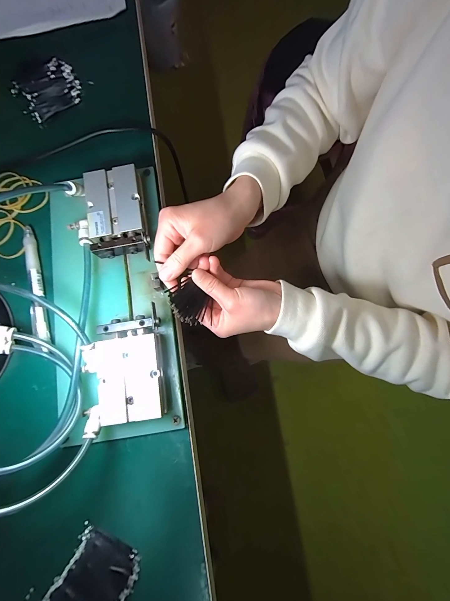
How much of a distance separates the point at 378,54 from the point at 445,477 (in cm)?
151.0

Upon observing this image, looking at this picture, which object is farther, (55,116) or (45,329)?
(55,116)

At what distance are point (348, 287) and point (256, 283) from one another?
16.7 cm

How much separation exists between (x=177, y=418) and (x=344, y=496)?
145.9 centimetres

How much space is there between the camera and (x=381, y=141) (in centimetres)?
21.4

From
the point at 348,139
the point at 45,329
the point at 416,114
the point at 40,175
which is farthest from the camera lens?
the point at 348,139

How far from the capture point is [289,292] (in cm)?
25.5

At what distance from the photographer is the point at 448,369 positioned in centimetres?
23.8

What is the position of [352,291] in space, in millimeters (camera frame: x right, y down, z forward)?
(185, -12, 344)

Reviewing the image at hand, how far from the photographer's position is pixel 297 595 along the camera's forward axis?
861 mm

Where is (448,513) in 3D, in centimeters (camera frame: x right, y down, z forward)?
(92.8, 88.1, 96.5)

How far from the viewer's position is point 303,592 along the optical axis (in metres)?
0.866

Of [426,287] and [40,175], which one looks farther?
[40,175]

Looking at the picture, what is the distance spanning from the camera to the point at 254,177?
0.245 meters

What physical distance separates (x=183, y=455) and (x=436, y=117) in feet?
1.119

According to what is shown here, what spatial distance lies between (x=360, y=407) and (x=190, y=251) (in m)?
1.425

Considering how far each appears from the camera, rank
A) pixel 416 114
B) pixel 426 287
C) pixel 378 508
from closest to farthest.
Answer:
pixel 416 114
pixel 426 287
pixel 378 508

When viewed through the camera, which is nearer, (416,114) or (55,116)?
(416,114)

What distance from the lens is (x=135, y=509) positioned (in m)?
0.224

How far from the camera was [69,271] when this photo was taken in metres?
0.253

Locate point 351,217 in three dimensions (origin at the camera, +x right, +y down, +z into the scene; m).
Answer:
(0.154, -0.100, 0.290)

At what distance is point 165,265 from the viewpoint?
231 millimetres

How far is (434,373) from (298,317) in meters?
0.152
